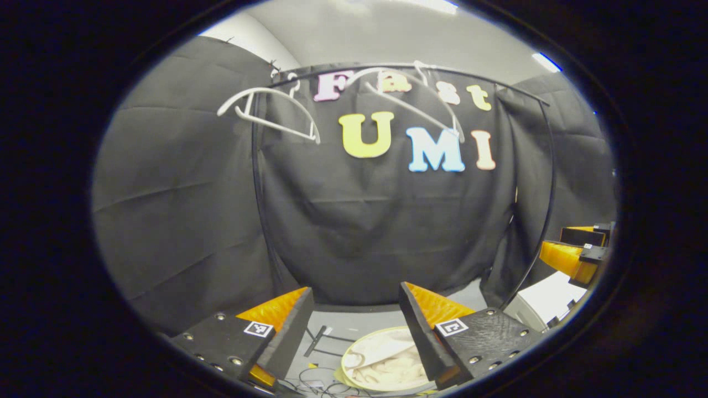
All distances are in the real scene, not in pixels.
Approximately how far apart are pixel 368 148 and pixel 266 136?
2.252 feet

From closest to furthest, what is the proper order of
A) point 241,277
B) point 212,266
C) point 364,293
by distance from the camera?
point 212,266
point 241,277
point 364,293

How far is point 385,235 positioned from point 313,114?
3.092ft

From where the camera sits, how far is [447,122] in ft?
2.714

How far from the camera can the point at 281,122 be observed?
0.997 metres

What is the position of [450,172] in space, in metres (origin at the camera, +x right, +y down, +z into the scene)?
(0.527, -0.176, 0.849)

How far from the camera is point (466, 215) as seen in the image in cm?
85.3

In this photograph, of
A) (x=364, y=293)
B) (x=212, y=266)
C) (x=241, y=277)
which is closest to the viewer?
(x=212, y=266)

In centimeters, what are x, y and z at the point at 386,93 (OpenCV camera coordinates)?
(20.7, -76.2, 89.4)

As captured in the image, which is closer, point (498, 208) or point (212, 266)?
point (212, 266)

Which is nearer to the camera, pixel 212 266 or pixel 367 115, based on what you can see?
pixel 212 266

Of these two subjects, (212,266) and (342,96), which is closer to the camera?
(212,266)

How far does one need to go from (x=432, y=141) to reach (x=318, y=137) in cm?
66.3

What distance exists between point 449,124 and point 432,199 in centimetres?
51.9

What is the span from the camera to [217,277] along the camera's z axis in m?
0.624

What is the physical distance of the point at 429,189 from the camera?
0.883 m

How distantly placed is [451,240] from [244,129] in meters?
1.450

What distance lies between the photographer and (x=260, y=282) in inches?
35.76

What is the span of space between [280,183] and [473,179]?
1156mm

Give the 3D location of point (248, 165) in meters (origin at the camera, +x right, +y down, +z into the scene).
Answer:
(-0.647, -0.254, 0.935)

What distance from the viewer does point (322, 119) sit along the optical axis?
975 millimetres

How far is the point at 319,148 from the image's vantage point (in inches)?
38.13

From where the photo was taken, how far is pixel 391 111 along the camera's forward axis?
2.951 feet
